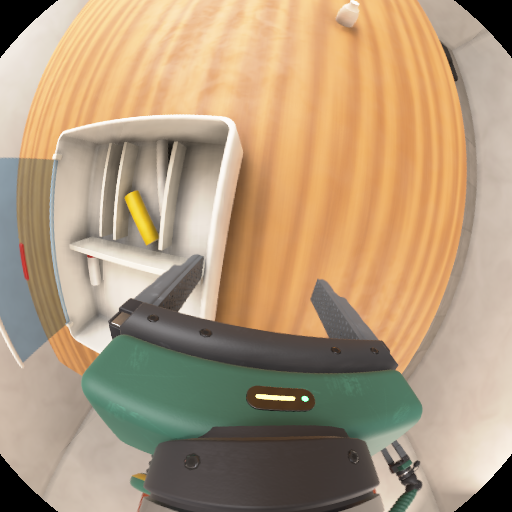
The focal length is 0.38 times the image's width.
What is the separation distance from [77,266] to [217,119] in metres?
0.319

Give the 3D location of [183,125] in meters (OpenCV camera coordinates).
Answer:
(-0.072, -0.130, 0.155)

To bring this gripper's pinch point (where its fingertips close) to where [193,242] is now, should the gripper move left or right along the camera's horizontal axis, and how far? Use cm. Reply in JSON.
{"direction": "left", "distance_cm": 8.9}

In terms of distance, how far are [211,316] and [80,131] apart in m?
0.305

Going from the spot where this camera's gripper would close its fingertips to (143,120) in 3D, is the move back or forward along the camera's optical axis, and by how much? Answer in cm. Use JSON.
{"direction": "back", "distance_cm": 4.7}

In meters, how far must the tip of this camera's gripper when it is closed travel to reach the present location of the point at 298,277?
0.114

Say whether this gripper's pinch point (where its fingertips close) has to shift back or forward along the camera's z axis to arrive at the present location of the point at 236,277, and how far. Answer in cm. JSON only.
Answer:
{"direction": "forward", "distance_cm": 9.7}

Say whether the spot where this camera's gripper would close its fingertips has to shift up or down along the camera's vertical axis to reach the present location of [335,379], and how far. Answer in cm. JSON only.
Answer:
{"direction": "down", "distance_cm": 1.8}

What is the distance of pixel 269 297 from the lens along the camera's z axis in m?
0.290

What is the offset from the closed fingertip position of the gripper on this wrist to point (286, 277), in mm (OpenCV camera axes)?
(41, 9, 97)

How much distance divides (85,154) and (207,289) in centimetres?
29.4

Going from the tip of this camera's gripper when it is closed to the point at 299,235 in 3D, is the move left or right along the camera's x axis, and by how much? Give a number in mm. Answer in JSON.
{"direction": "right", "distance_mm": 57}

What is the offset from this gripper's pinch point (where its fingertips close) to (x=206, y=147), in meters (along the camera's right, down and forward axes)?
(-0.068, -0.164, 0.038)

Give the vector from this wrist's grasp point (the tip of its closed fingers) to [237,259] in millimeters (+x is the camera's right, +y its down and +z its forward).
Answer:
(-29, -17, 90)

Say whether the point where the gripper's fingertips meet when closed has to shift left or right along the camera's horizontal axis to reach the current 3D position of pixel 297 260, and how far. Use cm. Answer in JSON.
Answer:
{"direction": "right", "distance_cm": 5.6}

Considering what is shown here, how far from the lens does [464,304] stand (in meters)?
0.995

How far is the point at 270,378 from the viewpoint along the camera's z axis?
0.049 m

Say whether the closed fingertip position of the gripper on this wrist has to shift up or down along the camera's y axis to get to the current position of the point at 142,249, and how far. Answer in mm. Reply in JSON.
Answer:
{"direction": "up", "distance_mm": 32}

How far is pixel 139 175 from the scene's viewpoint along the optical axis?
23.1 centimetres

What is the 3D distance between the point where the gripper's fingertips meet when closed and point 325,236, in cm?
13.4
